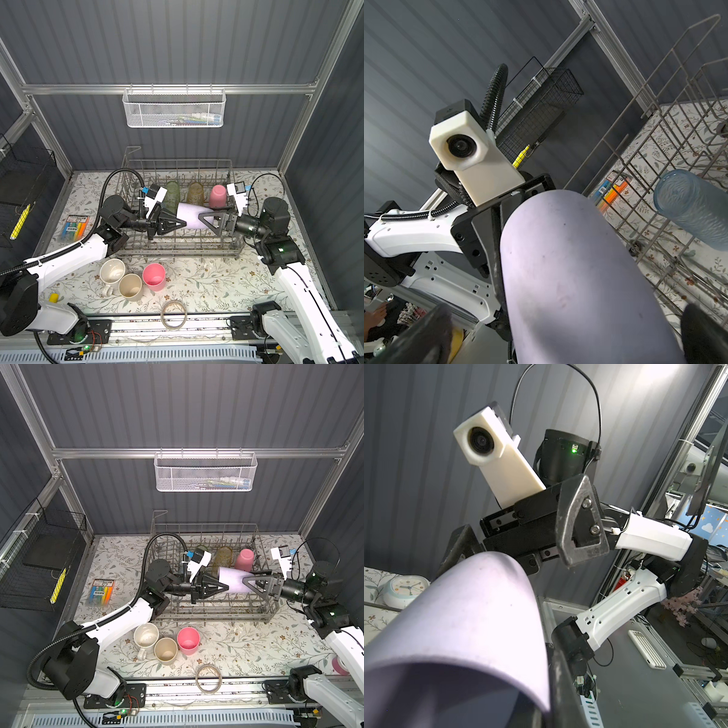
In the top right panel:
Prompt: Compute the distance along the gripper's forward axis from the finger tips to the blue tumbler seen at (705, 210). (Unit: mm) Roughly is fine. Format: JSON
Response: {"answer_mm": 192}

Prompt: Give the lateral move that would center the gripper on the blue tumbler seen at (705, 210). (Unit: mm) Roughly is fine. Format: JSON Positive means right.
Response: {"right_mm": 187}

